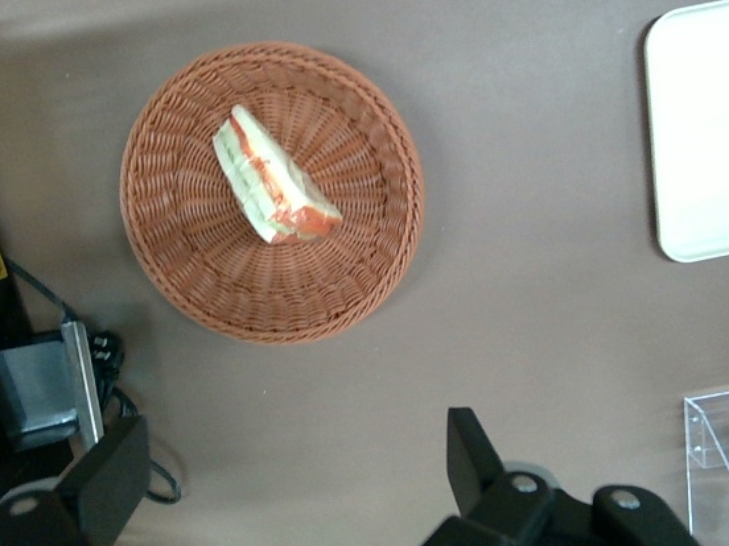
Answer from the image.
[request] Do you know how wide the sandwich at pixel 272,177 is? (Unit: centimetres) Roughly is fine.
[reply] About 6 cm across.
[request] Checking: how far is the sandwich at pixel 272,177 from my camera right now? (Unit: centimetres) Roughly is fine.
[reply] About 44 cm.
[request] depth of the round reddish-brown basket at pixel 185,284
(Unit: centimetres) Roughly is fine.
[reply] Somewhere near 52 cm.
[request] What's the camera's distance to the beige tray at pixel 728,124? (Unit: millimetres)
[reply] Estimated at 538 mm.
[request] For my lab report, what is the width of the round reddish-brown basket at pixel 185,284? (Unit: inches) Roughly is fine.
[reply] Around 11 in, I'd say.
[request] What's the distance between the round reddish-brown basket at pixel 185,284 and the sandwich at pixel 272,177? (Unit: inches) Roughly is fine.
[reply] roughly 7 in
